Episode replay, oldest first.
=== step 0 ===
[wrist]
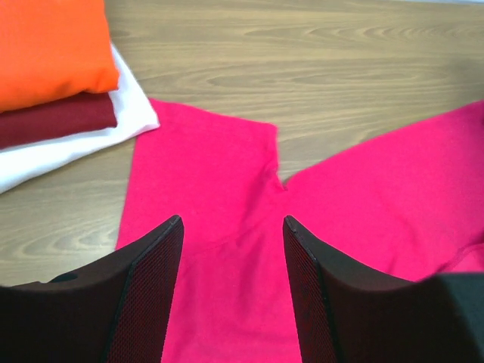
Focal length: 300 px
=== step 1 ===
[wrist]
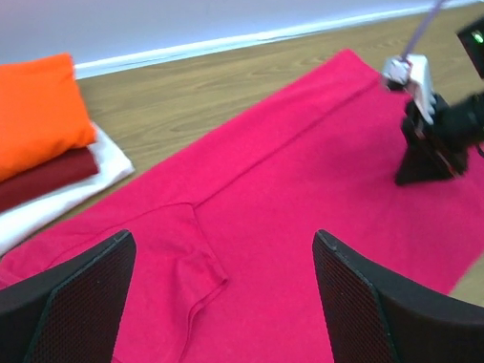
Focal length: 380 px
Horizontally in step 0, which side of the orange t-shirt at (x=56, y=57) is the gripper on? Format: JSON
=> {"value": "right"}
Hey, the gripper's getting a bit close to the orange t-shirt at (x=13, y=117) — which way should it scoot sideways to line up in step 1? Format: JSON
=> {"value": "left"}
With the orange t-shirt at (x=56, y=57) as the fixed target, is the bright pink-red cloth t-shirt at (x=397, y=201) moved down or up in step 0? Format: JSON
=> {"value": "up"}
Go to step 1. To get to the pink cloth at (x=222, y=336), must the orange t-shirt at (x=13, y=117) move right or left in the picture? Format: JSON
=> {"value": "right"}
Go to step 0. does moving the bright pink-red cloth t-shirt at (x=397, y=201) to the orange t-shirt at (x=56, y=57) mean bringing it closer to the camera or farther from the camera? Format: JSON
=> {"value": "closer"}
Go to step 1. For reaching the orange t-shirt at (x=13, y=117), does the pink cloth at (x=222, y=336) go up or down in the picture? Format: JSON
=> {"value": "up"}
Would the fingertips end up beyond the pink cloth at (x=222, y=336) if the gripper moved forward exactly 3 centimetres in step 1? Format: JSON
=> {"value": false}
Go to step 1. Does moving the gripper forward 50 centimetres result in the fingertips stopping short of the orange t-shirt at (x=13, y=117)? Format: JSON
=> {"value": false}
